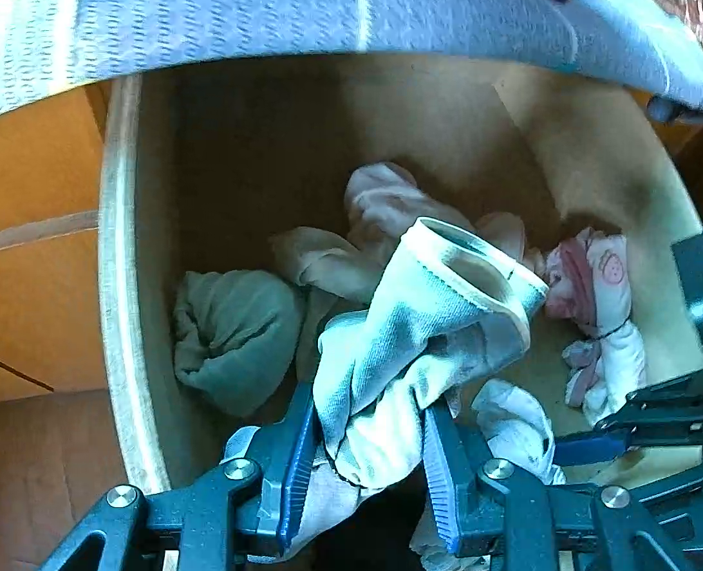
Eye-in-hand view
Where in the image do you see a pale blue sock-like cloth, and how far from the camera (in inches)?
(441, 309), 3.3 in

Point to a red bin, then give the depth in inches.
I don't see any red bin in this image.

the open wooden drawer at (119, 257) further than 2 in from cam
yes

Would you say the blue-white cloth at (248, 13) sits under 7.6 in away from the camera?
yes

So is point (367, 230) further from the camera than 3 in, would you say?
yes

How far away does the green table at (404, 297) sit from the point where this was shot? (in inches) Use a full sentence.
This photo doesn't show any green table.

